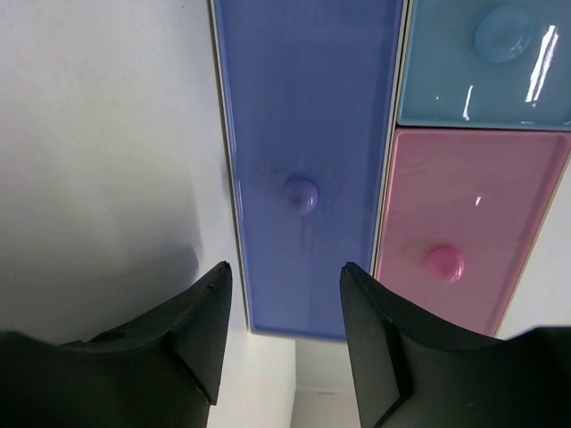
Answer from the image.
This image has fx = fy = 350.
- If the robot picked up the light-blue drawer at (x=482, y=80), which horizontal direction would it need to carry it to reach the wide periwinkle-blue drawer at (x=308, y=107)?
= left
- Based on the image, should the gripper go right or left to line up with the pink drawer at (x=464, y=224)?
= right
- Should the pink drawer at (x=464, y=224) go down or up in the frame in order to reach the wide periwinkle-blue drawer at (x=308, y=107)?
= up
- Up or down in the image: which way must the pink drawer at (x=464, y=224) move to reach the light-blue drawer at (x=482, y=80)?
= up
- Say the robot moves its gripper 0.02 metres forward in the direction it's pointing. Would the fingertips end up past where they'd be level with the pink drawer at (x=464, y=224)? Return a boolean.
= false
